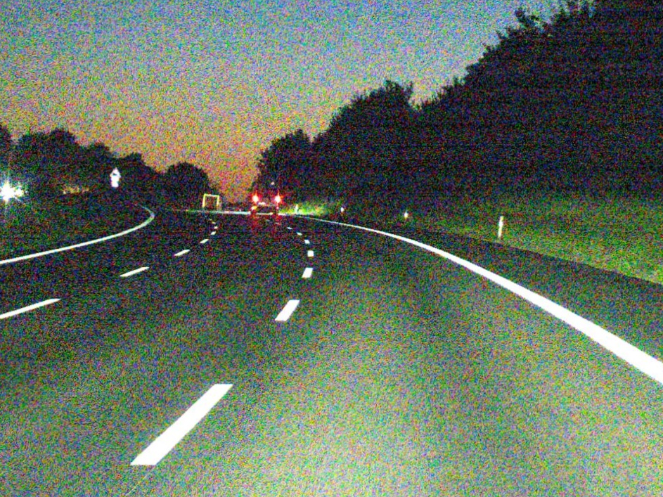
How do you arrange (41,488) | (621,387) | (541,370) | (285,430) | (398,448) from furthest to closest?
(541,370) > (621,387) > (285,430) > (398,448) > (41,488)

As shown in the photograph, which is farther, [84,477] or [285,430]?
[285,430]

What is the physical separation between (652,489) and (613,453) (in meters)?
1.86

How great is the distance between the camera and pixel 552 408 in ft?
59.6

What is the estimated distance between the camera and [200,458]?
569 inches

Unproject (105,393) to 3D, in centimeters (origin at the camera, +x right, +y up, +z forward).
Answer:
(-180, -115, 1938)

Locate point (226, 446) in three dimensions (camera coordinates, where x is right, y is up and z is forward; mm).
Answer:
(-657, -1243, 15246)

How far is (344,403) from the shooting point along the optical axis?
1869cm

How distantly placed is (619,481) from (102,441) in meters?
3.92

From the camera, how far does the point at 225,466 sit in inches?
559

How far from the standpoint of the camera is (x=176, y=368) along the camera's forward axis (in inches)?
879

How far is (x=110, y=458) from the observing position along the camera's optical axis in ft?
47.1

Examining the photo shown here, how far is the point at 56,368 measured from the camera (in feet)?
73.8

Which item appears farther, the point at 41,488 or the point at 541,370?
the point at 541,370

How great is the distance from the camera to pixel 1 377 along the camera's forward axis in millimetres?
21414

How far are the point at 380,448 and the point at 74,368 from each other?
789 centimetres

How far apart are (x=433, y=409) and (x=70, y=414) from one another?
269 centimetres

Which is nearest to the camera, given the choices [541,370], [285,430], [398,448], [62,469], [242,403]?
[62,469]

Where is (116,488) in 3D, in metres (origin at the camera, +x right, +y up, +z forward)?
(-1.16, -1.29, 13.16)

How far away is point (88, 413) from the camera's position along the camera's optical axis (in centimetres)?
1774

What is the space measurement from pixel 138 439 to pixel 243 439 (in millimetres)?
687

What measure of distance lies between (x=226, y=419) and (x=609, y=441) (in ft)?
9.73

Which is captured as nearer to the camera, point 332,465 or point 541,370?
point 332,465
